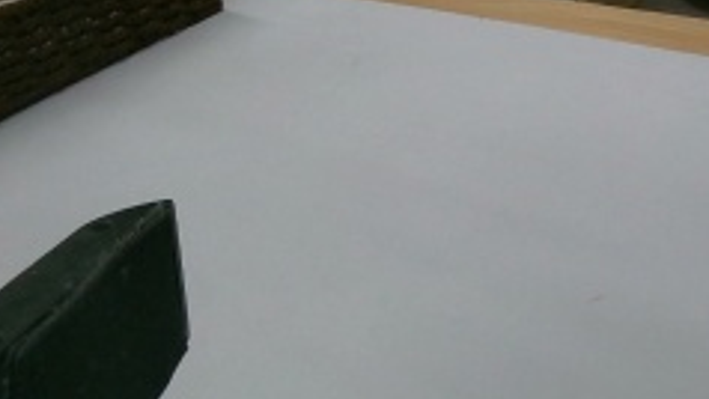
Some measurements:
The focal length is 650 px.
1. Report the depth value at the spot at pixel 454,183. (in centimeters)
33.5 centimeters or so.
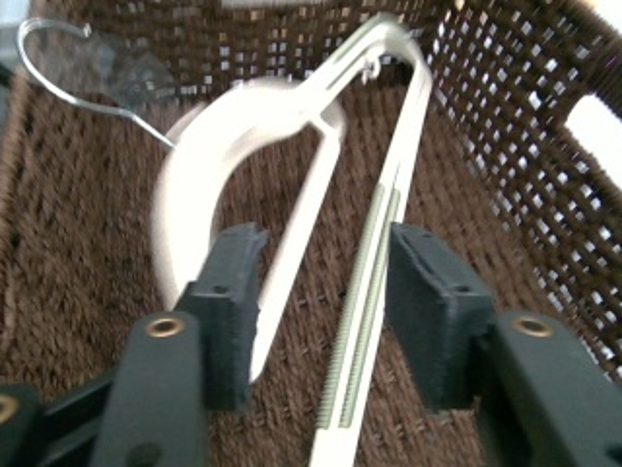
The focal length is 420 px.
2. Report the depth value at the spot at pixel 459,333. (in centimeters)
7.7 centimeters or so.
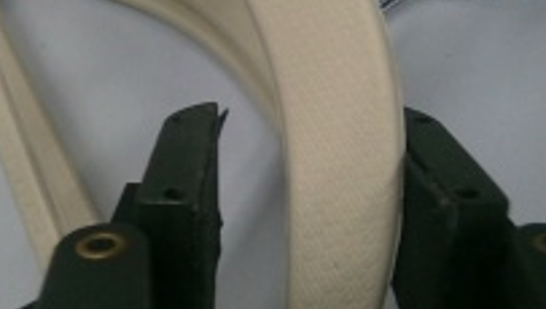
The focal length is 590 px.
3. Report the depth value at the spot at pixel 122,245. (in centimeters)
6.8 centimeters or so.
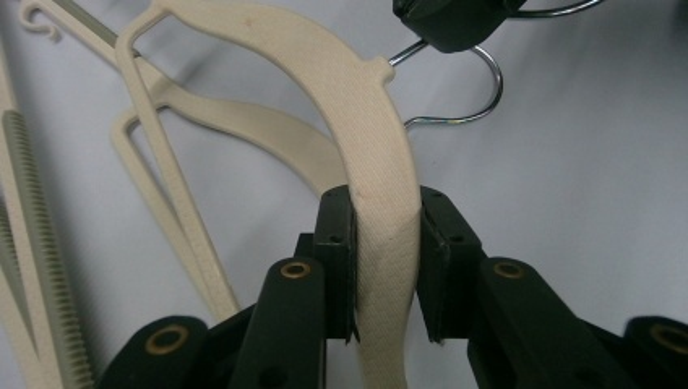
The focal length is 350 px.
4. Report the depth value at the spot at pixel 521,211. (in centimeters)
12.8 centimeters or so.
